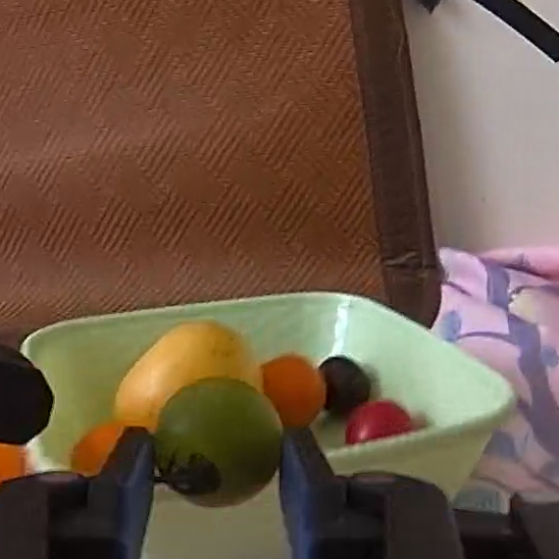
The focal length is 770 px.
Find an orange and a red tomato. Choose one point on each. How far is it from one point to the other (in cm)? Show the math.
Orange: at (295, 386), depth ~ 32.6 cm
Red tomato: at (380, 418), depth ~ 30.0 cm
Offset in the image plane ~ 3.4 cm
Depth offset = 32.6 - 30.0 = 2.6 cm
Distance = sqrt(offset in the image plane**2 + depth offset**2) = sqrt(3.4**2 + 2.6**2) = 4.3 cm
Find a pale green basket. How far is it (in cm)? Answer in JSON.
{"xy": [74, 358], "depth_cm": 36.4}
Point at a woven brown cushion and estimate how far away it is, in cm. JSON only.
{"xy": [142, 78], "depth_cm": 49.4}
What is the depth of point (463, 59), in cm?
47.9
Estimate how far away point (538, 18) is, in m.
0.464
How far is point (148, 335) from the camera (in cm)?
37.9
